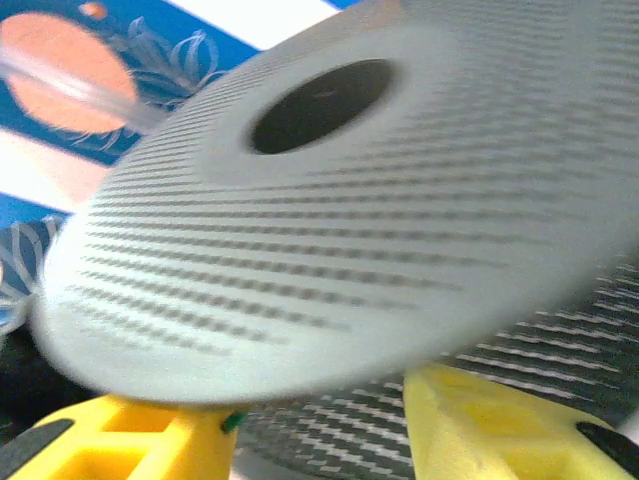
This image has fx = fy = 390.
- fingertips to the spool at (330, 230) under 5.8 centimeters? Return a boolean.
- True
